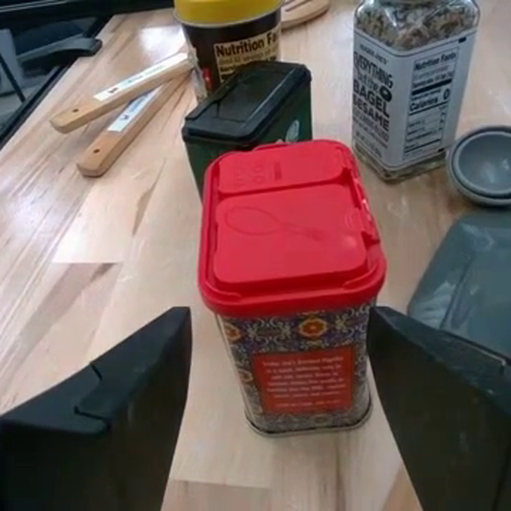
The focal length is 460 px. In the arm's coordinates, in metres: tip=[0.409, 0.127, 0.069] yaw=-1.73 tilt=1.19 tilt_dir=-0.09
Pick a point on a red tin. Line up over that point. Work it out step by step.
Red tin: at (291, 286)
Going straight down, the gripper lands at: (285, 335)
Offset right in the picture ≈ 0.003 m
Offset up in the picture ≈ 0.008 m
Picture right, in the arm's axes = (cos(yaw), sin(yaw)) = (cos(-1.73), sin(-1.73)) = (-0.159, -0.987)
Picture up, in the arm's axes = (-sin(yaw), cos(yaw)) = (0.987, -0.159)
Move = offset right * picture right + offset up * picture up = 0.003 * (-0.159, -0.987) + 0.008 * (0.987, -0.159) = (0.007, -0.004) m
New position = tip + move = (0.409, 0.127) + (0.007, -0.004) = (0.416, 0.123) m
Distance to move = sqrt(0.007^2 + (-0.004)^2) = 0.008 m
Lined up to begin with (within 0.02 m)? 0.008 < 0.02, so yes
